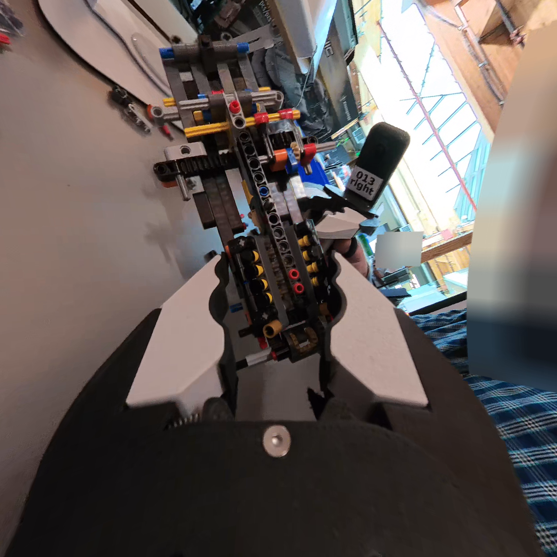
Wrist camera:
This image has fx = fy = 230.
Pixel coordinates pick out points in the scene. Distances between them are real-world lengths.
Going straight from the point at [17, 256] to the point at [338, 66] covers 29 inches.
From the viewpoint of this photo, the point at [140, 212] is 7 inches away.
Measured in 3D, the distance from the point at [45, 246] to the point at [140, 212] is 3 inches.
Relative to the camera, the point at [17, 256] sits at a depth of 4 inches.
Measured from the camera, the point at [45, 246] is 5 inches away.
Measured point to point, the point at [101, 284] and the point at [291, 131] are 6 inches apart.
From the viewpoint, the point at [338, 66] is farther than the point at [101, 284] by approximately 17 inches.
